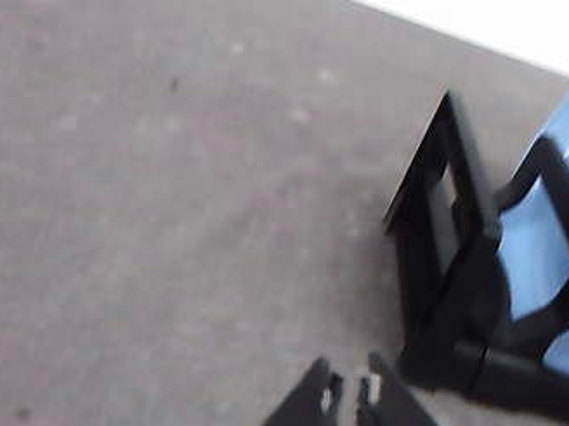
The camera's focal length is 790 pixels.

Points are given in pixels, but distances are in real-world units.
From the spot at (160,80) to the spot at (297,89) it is 3.8 inches.
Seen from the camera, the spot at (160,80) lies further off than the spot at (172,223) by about 4.3 inches.
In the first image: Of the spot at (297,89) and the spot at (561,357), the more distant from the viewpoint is the spot at (297,89).
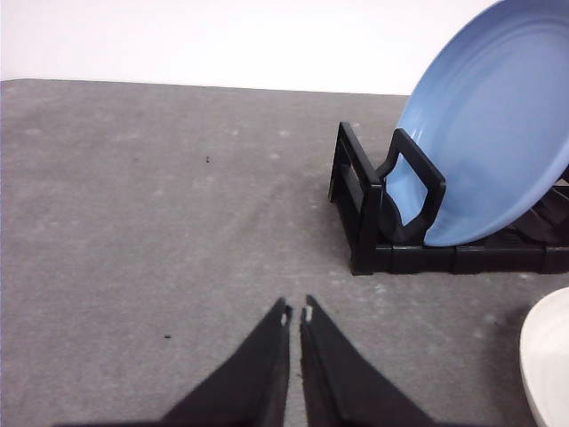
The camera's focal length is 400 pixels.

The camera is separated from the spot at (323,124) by 23.0 inches.
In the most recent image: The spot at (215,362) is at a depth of 9.4 inches.
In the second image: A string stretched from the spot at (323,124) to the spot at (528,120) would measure 12.9 inches.
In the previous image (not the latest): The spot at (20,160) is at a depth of 14.2 inches.
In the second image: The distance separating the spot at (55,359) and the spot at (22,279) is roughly 3.2 inches.
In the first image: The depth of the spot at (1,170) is 13.8 inches.
